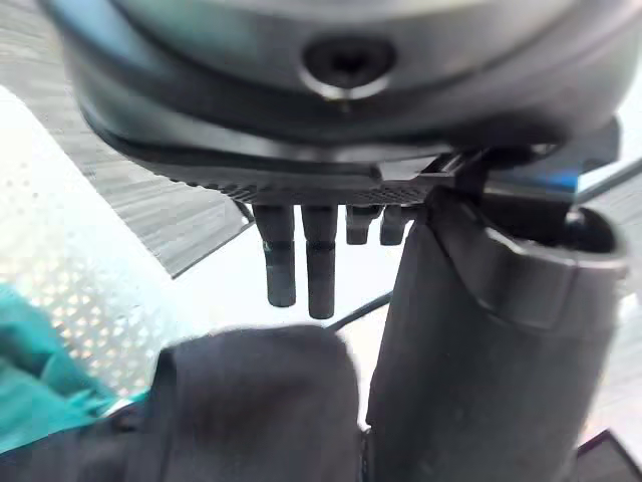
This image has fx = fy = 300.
**At what distance from the camera does the point at [175, 407] appear in inches? Roughly is fine. Digits only.**
3

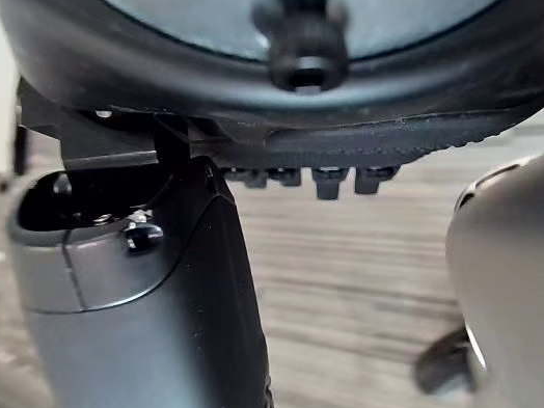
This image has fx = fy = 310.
**At what distance from the camera does the point at [337, 282] appear in inches? Roughly is fine. Digits only.**
23

